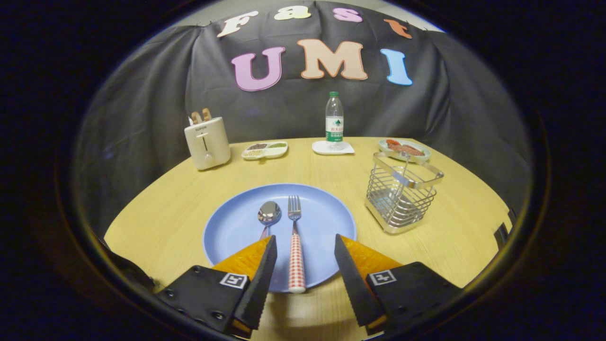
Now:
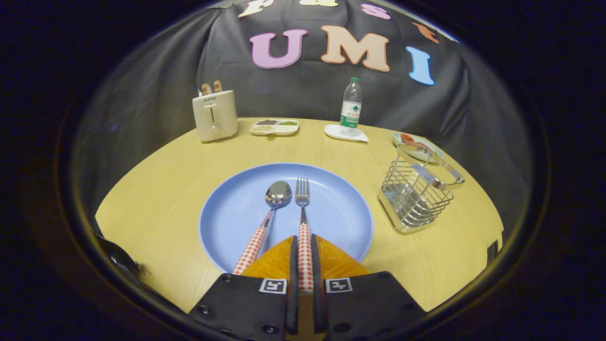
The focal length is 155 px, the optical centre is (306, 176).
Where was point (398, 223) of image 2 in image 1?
[386, 225]
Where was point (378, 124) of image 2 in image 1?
[365, 134]
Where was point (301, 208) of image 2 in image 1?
[293, 221]
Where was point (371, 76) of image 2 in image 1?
[351, 86]
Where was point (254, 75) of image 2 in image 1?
[240, 99]
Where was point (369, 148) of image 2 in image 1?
[356, 159]
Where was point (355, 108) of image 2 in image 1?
[337, 122]
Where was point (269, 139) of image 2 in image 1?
[261, 162]
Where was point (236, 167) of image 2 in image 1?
[232, 191]
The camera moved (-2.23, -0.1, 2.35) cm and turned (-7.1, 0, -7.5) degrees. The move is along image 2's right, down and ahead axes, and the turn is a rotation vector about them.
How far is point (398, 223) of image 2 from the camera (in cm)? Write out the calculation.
Match in image 1: (386, 225)
Lens distortion: too large to triangulate
Depth by eye ≈ 17.6 cm
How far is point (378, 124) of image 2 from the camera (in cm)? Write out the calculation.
Match in image 1: (365, 134)
Lens distortion: too large to triangulate
Depth by eye ≈ 70.6 cm
